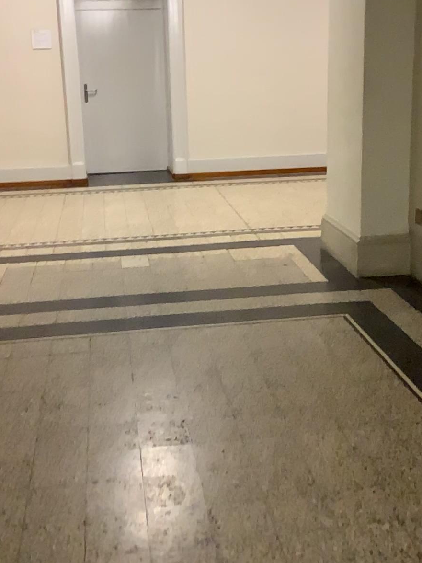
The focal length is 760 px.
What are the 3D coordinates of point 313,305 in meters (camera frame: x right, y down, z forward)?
(0.59, 0.14, 4.47)

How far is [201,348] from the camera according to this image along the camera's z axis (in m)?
3.91

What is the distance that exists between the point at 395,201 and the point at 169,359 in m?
1.97

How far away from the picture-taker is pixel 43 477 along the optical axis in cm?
281

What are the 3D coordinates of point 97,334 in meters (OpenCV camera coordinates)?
(-0.61, 0.28, 4.12)

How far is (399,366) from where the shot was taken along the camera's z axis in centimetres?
365

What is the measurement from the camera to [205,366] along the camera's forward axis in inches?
146

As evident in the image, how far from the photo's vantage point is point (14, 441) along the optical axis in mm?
3061

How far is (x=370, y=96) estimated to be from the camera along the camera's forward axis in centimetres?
476

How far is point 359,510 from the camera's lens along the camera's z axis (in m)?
2.59

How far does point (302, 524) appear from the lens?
253 centimetres

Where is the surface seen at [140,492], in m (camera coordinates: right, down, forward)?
(-0.25, 0.73, 2.73)

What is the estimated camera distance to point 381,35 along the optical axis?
15.2ft
